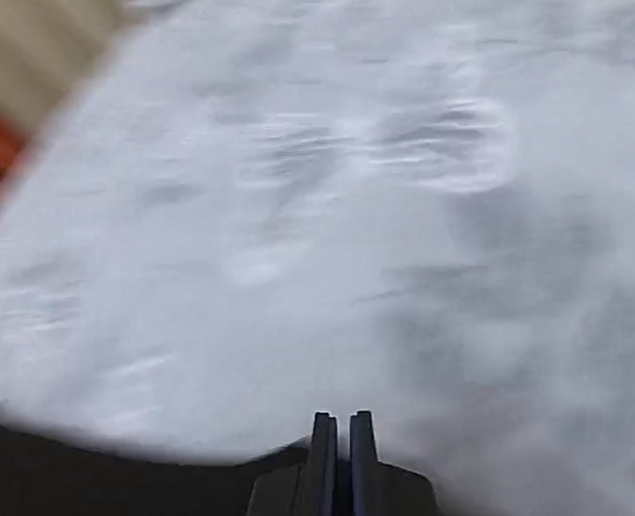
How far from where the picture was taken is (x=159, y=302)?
0.857 feet

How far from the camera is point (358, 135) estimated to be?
25.5 centimetres

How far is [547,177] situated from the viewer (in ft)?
0.589

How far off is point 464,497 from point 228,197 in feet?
0.652

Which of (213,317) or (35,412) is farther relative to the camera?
(35,412)

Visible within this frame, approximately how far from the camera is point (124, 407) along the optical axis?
22.9 centimetres

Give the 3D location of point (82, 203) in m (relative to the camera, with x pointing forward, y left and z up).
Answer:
(0.399, 0.185, 0.044)

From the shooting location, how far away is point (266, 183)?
0.271 m

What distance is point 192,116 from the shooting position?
0.376 meters

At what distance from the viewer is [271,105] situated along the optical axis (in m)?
0.322

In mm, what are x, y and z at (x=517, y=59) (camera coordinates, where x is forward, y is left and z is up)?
(228, -91, 93)

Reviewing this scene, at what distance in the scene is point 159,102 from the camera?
438 millimetres

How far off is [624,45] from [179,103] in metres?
0.322

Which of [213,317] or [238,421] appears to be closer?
[238,421]

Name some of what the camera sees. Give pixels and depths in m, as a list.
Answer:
- bed (613,110): 0.181 m
- pants (39,507): 0.194 m

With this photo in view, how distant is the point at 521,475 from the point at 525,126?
5.31 inches

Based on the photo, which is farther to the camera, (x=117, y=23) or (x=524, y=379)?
(x=117, y=23)

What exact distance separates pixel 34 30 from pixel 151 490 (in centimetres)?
134.5
